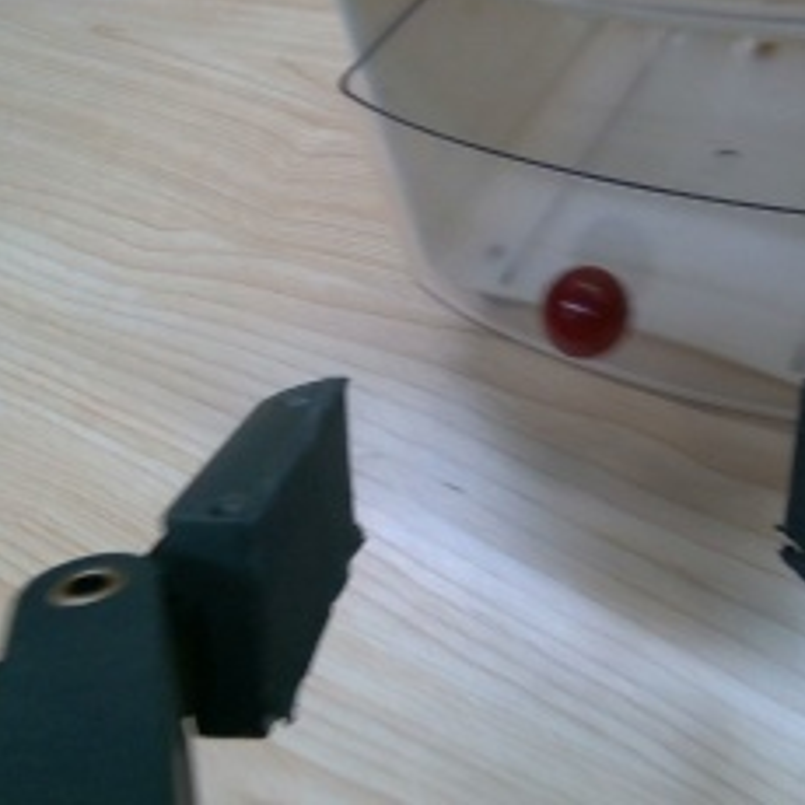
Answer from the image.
Q1. How wide should I open the fingers to get around the red ball?
A1. 0.8 inches

